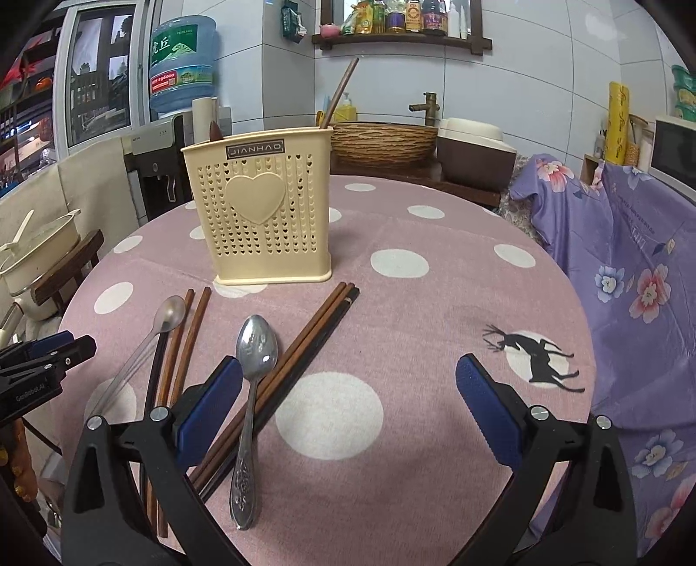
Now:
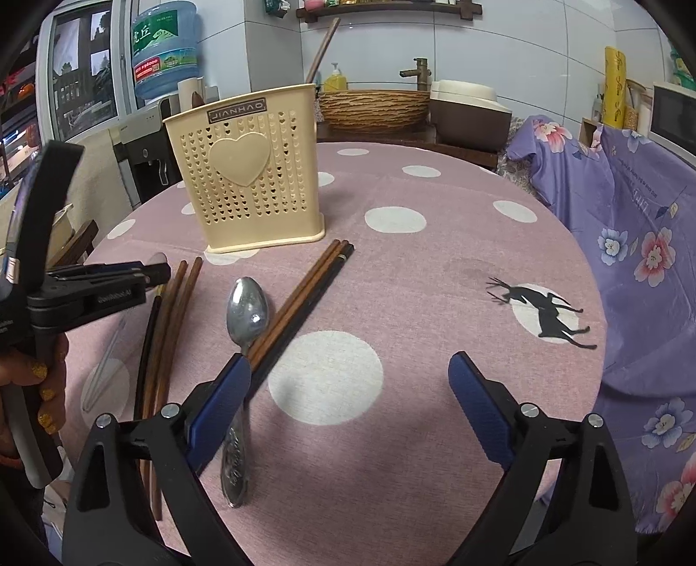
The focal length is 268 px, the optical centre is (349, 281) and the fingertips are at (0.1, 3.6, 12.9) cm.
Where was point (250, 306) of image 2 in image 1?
[260, 346]
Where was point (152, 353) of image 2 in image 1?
[161, 380]
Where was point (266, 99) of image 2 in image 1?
[285, 141]
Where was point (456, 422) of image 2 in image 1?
[447, 461]
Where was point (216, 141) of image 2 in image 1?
[233, 177]
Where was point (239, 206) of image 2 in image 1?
[251, 242]
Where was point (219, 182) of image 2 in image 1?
[232, 217]
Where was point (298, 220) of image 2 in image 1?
[307, 260]
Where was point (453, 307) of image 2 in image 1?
[450, 354]
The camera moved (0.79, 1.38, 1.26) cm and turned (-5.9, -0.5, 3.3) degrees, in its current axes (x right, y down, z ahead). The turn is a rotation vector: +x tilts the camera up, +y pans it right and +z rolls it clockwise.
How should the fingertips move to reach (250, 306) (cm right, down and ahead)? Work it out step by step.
Match in image 1: (260, 346)
Lens distortion: small
Corrected for the turn = (260, 346) rotated by (5.9, 0.5, -3.3) degrees = (267, 322)
Shift in x = 267 - 250 = 17 px
Pixels from centre = 267 - 349 = -82 px
Depth = (focal length · move right - pixels from centre · move ahead) / shift = (268 · 0.79 - (-82) · 1.26) / 17 = (211.72 - (-103.32)) / 17 = 315.04 / 17 = 18.5 cm
Right of the camera ≈ -7.2 cm
Down from the camera ≈ 1.9 cm
From the fingertips = (right, down, depth) - fingertips = (-7.2, 1.9, 18.5) - (0.1, 3.6, 12.9) = (-7.3, -1.7, 5.6) cm
Would the fingertips close on that exact spot? no
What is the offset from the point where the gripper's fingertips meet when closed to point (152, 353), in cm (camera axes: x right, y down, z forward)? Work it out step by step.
Match in image 1: (161, 380)
Lens distortion: too large to triangulate
Estimated depth ≈ 16.4 cm
Right of the camera ≈ -15.5 cm
Down from the camera ≈ 5.7 cm
From the fingertips = (right, down, depth) - fingertips = (-15.5, 5.7, 16.4) - (0.1, 3.6, 12.9) = (-15.6, 2.1, 3.5) cm
Would the fingertips close on that exact spot? no
